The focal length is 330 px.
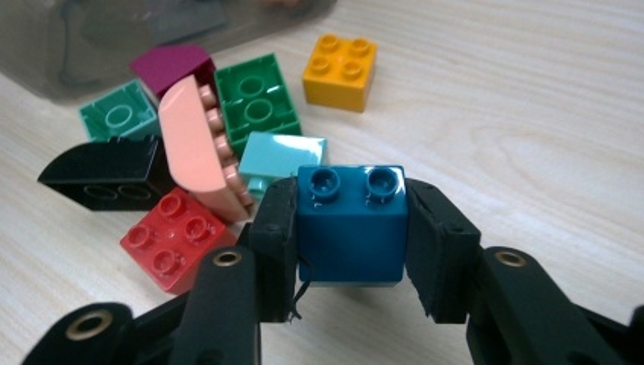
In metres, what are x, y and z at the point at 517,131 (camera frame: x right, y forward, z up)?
(0.095, 0.160, 0.025)

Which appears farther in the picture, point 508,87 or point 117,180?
point 508,87

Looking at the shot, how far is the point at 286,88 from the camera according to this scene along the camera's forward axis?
15.1 centimetres

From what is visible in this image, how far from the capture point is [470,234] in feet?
0.224

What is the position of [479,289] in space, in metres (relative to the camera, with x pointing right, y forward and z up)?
(0.032, 0.068, -0.022)

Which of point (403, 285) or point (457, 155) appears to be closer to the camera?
point (403, 285)

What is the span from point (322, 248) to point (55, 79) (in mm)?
194

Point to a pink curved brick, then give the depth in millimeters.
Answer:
[192, 148], 132 millimeters

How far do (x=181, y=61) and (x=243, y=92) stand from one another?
1.29 inches

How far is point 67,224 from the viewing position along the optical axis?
158mm

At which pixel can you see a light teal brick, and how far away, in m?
(284, 157), 0.127 m

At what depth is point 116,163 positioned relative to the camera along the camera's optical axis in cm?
13.2

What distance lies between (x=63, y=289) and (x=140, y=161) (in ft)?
0.227

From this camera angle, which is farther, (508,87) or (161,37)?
(161,37)

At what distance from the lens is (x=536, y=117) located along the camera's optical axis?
0.533 feet

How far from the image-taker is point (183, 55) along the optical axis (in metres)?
0.160

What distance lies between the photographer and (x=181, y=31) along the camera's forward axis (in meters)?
0.208

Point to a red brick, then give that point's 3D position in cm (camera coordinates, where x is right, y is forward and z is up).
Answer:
(172, 234), at (-5.8, 12.8, -2.1)

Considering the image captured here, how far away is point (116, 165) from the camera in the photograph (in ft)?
0.432

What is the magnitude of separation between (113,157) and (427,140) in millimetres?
140

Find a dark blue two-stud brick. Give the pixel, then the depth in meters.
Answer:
(350, 228), 0.088 meters
